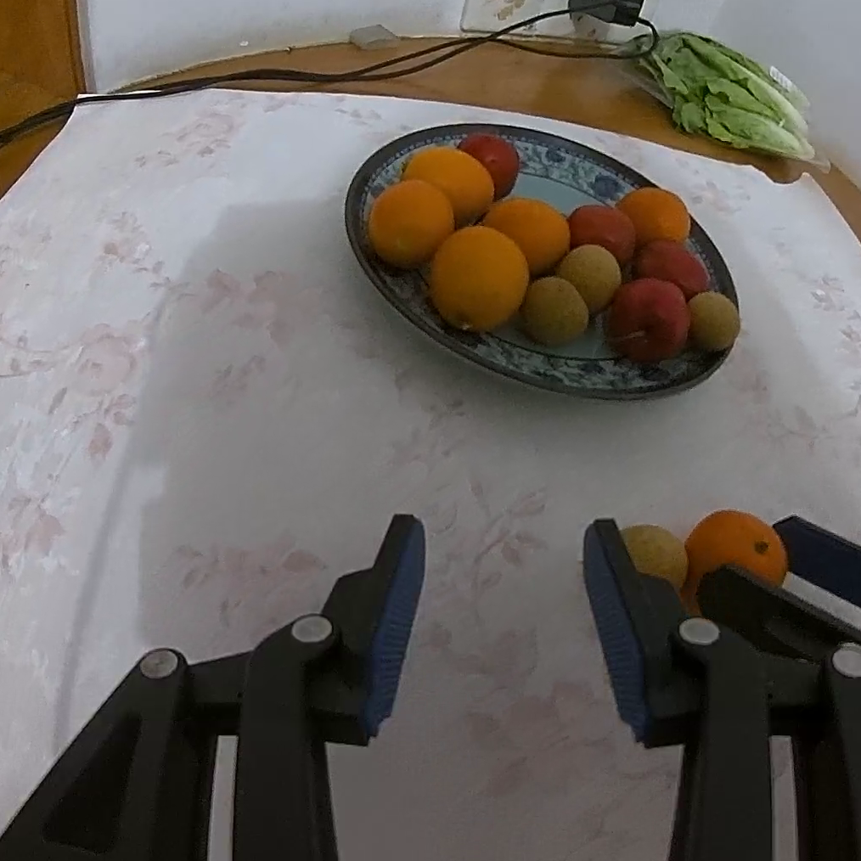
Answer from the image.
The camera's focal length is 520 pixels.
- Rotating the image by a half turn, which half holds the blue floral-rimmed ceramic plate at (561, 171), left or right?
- Left
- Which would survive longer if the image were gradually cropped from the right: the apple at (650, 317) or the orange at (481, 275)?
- The orange
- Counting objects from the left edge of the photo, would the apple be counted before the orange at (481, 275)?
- No
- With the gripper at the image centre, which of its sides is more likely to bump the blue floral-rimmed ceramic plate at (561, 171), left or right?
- Right
